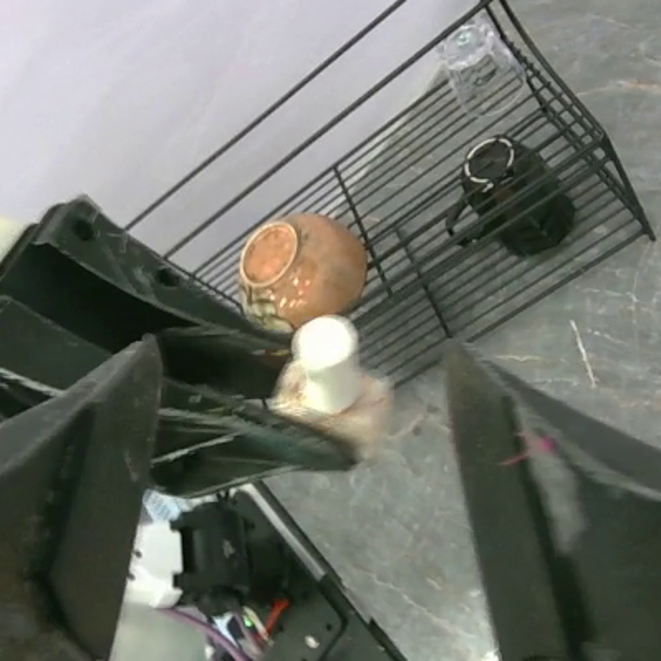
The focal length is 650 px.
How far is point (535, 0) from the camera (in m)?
0.818
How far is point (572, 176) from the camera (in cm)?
66.1
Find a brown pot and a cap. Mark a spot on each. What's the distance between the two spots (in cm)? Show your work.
Brown pot: pixel (302, 269), depth ~ 56.4 cm
Cap: pixel (327, 360), depth ~ 17.9 cm
Offset across the image ~ 2.6 cm
Depth offset = 56.4 - 17.9 = 38.5 cm
Distance = sqrt(offset across the image**2 + depth offset**2) = sqrt(2.6**2 + 38.5**2) = 38.6 cm
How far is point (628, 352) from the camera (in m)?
0.567
